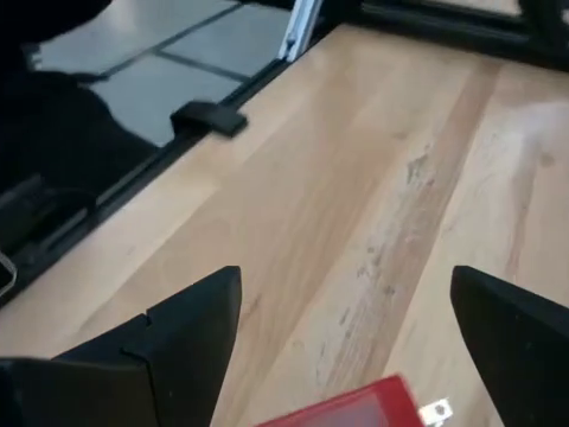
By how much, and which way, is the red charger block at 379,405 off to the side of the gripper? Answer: Right 12 millimetres.
